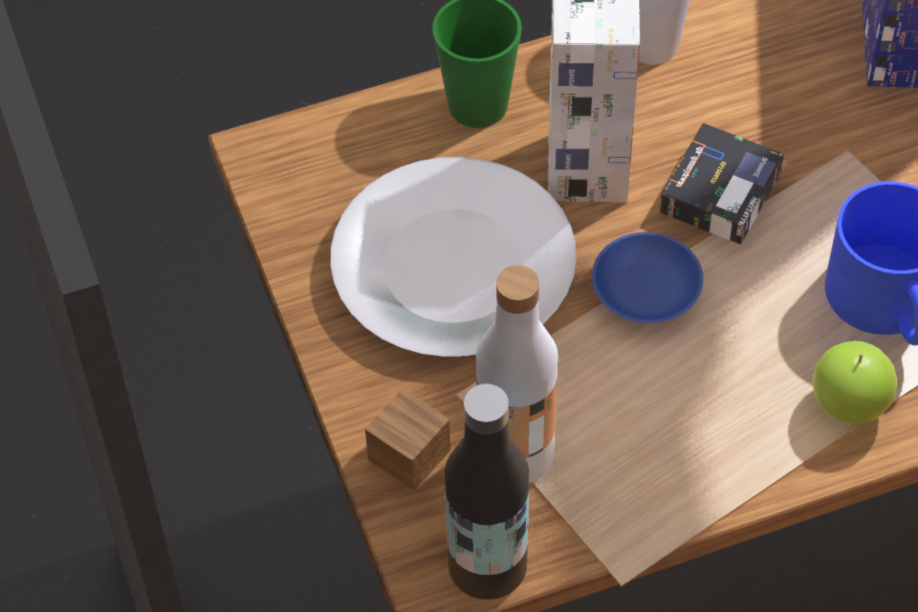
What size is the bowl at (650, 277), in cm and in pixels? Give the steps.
Actual size ~ 9.0 cm
Opposite edges: (592, 277), (703, 277)
Apparent size = 703 - 592 = 111 px
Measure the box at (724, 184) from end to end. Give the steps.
Actual size ~ 7.8 cm
Opposite edges: (678, 166), (765, 200)
Apparent size = sqrt((765 - 678)**2 + (200 - 166)**2) = 93 px
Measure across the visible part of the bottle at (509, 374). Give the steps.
Actual size ~ 5.8 cm
Opposite edges: (476, 374), (557, 374)
Apparent size = 557 - 476 = 81 px
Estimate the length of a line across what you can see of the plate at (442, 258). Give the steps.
Actual size ~ 19.9 cm
Opposite edges: (344, 302), (558, 206)
Apparent size = sqrt((558 - 344)**2 + (302 - 206)**2) = 235 px
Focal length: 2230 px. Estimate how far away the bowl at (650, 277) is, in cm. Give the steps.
Distance = focal length * actual size / apparent size = 2230 * 9.0 / 111 = 180.8 cm
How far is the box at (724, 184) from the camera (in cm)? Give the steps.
Distance = focal length * actual size / apparent size = 2230 * 7.8 / 93 = 187.0 cm
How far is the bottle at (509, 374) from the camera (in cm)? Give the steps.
Distance = focal length * actual size / apparent size = 2230 * 5.8 / 81 = 159.7 cm
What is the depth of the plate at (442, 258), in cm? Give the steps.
Distance = focal length * actual size / apparent size = 2230 * 19.9 / 235 = 188.8 cm
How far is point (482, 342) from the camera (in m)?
1.62
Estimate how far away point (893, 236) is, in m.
1.84
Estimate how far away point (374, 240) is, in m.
1.86
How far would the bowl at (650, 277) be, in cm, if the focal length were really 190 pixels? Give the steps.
Distance = focal length * actual size / apparent size = 190 * 9.0 / 111 = 15.4 cm
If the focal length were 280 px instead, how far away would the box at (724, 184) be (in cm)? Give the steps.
Distance = focal length * actual size / apparent size = 280 * 7.8 / 93 = 23.5 cm
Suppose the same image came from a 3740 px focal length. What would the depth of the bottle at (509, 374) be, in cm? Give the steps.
Distance = focal length * actual size / apparent size = 3740 * 5.8 / 81 = 267.8 cm
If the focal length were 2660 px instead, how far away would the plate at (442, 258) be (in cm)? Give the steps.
Distance = focal length * actual size / apparent size = 2660 * 19.9 / 235 = 225.3 cm
